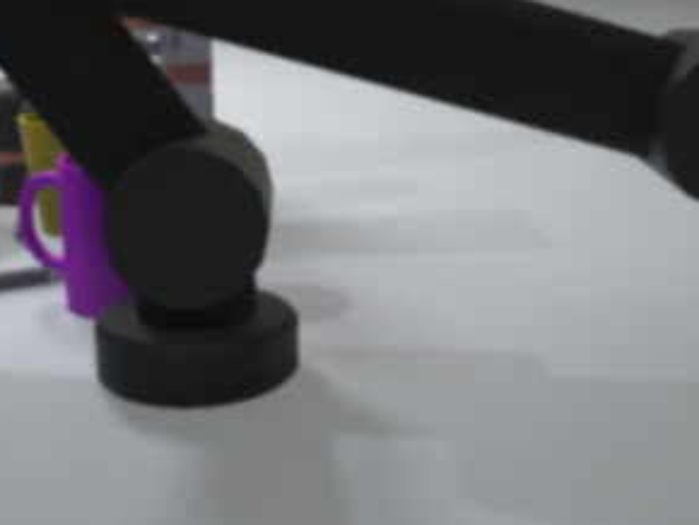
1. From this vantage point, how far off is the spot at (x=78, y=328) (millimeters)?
768mm
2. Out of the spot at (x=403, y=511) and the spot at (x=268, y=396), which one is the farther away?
the spot at (x=268, y=396)
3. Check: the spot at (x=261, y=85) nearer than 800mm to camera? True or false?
false
